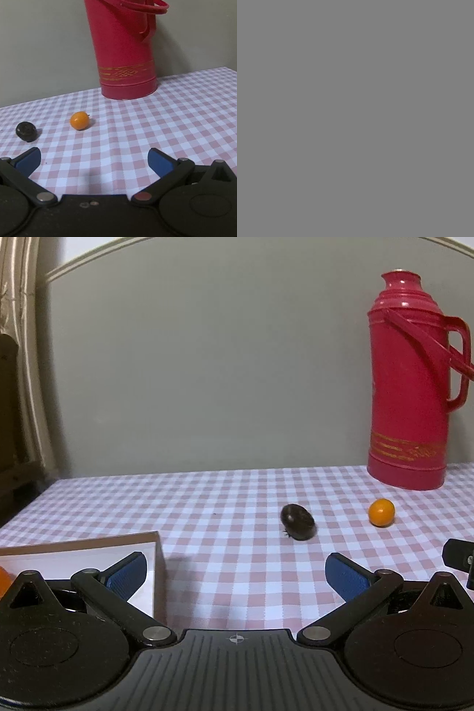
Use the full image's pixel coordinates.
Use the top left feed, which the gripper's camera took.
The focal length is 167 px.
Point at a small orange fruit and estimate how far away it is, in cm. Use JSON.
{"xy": [79, 120], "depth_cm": 28.8}
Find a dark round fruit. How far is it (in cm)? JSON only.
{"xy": [26, 131], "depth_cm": 28.6}
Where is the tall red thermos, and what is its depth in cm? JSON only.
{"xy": [121, 32], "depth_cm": 31.2}
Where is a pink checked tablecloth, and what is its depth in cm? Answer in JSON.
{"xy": [187, 127], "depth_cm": 23.6}
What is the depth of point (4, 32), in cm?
44.0
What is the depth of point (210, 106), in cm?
26.9
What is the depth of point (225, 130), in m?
0.202
